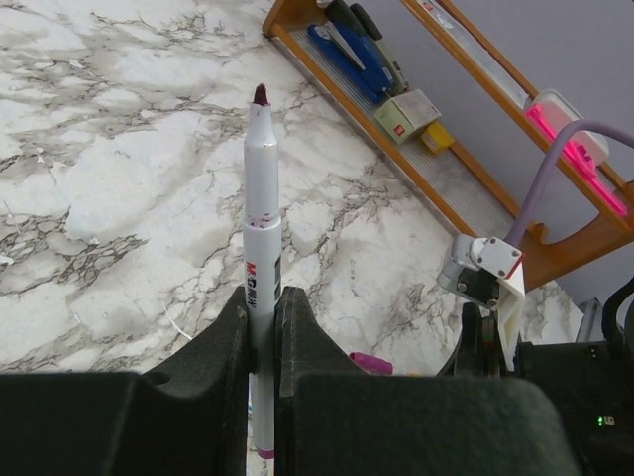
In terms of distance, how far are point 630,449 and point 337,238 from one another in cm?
27.8

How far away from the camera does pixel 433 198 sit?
0.572 metres

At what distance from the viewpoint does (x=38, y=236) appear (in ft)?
0.892

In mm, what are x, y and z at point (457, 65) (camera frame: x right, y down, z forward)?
(217, -267, 682)

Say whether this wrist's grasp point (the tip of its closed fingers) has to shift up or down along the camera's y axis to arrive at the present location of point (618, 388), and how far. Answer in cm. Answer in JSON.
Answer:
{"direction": "down", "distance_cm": 6.6}

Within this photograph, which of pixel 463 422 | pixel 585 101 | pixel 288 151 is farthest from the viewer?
pixel 585 101

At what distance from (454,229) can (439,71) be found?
0.891 ft

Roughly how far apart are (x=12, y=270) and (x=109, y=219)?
0.074 metres

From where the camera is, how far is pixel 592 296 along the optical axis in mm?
721

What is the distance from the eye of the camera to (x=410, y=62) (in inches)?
28.04

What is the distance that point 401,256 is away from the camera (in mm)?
494

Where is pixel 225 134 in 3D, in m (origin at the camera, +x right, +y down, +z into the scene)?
(-0.093, -0.105, 0.432)

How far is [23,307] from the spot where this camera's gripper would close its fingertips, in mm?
188

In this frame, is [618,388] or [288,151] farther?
[288,151]

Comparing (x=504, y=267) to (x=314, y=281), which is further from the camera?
(x=314, y=281)

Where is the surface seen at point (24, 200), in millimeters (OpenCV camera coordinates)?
(-199, -25, 278)

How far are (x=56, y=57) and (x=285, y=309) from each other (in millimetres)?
373

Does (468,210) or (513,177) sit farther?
(513,177)

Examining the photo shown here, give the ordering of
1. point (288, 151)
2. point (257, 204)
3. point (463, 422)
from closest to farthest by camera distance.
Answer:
point (463, 422) < point (257, 204) < point (288, 151)

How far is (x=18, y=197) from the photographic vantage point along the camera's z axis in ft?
0.908

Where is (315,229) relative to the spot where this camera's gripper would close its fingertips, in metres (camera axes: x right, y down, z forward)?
(0.015, -0.029, 0.285)

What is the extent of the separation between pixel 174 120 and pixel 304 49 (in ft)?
0.939

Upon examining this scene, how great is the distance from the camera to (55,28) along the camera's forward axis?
37.6 centimetres

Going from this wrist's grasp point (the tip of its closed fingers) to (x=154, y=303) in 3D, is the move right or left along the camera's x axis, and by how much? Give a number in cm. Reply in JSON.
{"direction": "left", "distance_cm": 9.8}

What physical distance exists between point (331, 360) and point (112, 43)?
0.439 meters

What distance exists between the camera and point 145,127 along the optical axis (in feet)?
1.229

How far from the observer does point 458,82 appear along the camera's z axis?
68.7 centimetres
